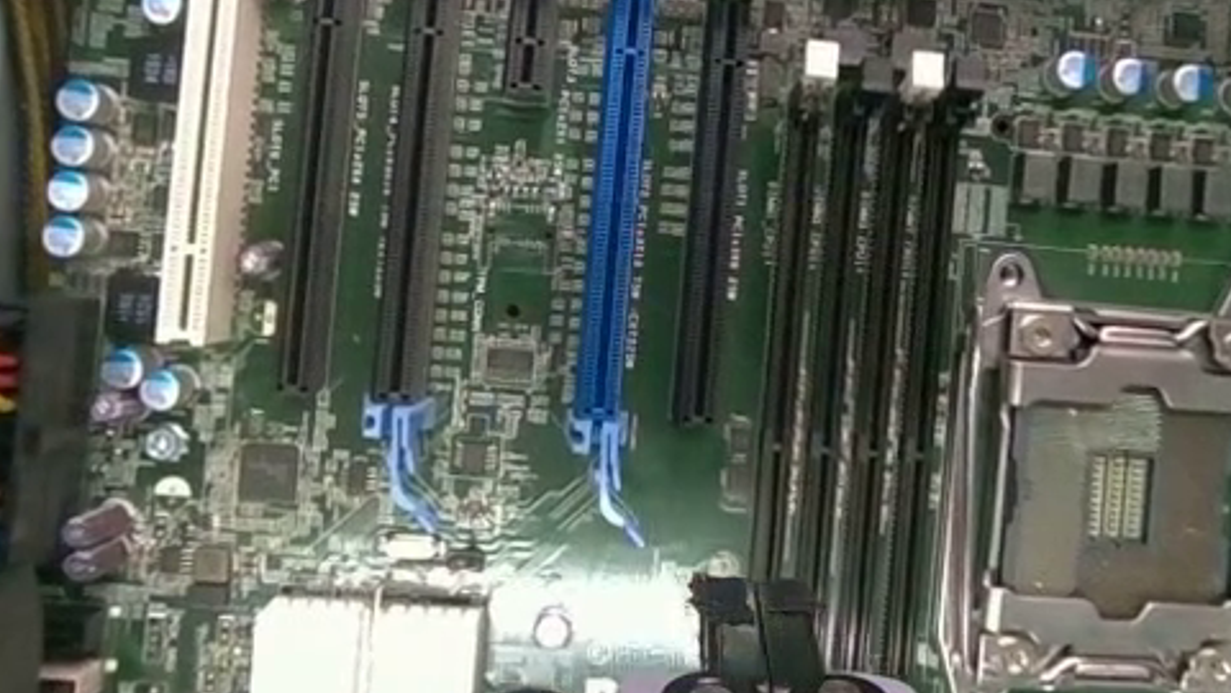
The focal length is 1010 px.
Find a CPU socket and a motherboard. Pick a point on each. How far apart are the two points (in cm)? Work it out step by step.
CPU socket: pixel (1119, 555), depth ≈ 22.0 cm
Motherboard: pixel (621, 198), depth ≈ 21.3 cm
Difference across the image ≈ 13.3 cm
Depth difference = 22.0 − 21.3 = 0.7 cm
Total distance = √(difference across the image² + depth difference²) = √(13.3² + 0.7²) = 13.3 cm
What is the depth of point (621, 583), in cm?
21.4
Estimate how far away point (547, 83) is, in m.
0.21
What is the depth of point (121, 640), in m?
0.21
